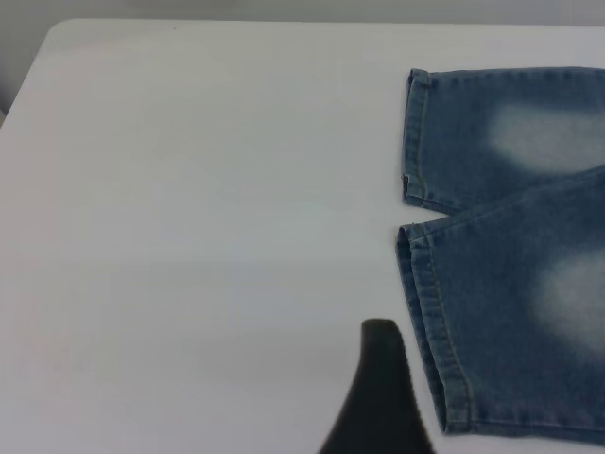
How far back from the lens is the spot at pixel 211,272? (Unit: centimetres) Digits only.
48.7
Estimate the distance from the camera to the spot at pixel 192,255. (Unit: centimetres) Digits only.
49.6
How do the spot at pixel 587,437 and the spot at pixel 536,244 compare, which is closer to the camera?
spot at pixel 587,437
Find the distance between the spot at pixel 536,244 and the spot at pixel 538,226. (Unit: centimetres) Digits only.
2.0
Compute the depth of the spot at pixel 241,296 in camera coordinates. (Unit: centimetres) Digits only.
47.4
